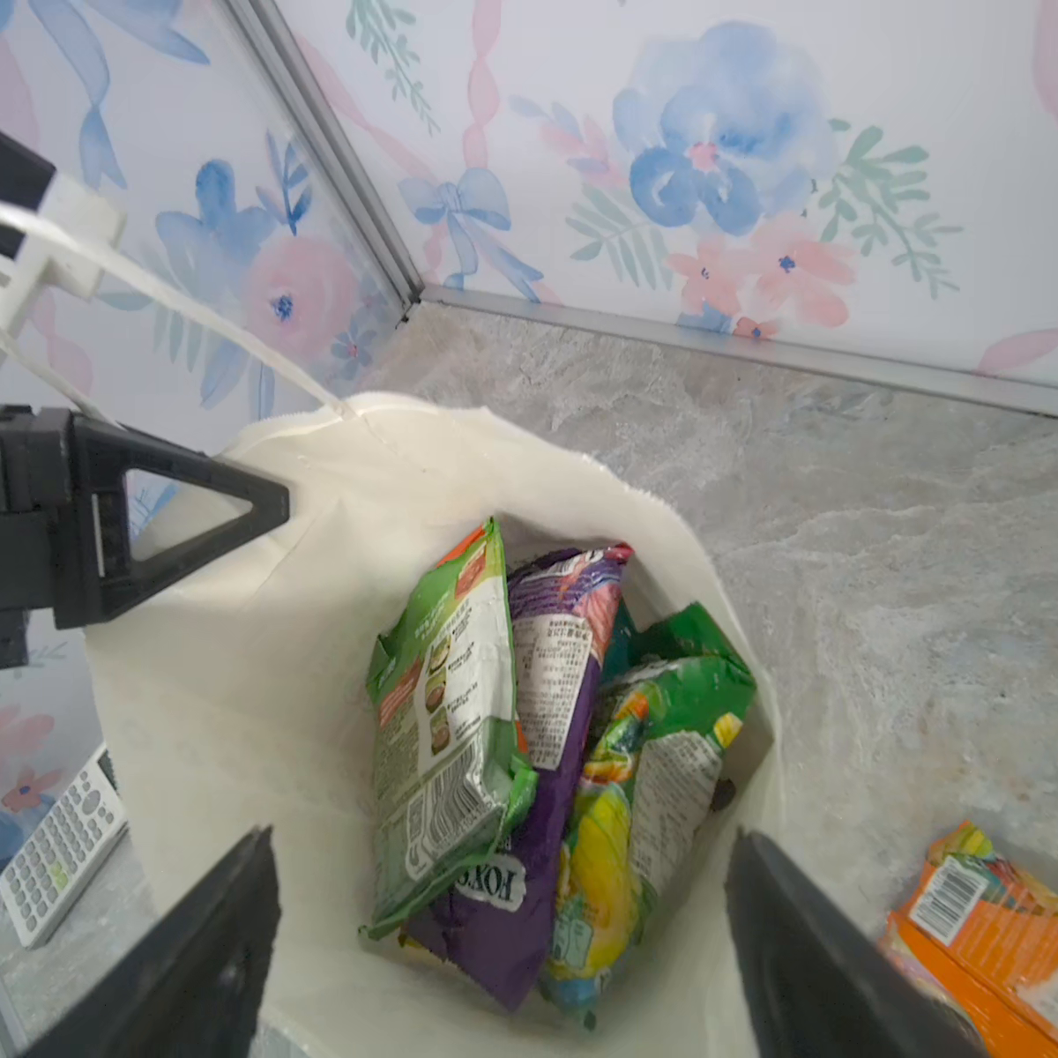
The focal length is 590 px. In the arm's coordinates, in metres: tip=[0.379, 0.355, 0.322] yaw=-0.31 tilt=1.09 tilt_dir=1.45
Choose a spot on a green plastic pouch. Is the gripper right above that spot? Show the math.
Green plastic pouch: pixel (453, 769)
Going straight down, the gripper lands at: (697, 937)
Offset right in the image ≈ -0.063 m
Offset up in the image ≈ 0.043 m
Image right, in the arm's axes = (cos(yaw), sin(yaw)) = (cos(-0.31), sin(-0.31)) = (0.952, -0.305)
Image up, in the arm's axes = (-sin(yaw), cos(yaw)) = (0.305, 0.952)
Move = offset right × image right + offset up × image up = -0.063 × (0.952, -0.305) + 0.043 × (0.305, 0.952) = (-0.047, 0.060) m
New position = tip + move = (0.379, 0.355) + (-0.047, 0.060) = (0.332, 0.415) m
Length of the move = √((-0.047)² + 0.060²) = 0.076 m
Lined up (within 0.02 m)? 0.076 ≥ 0.02, so no
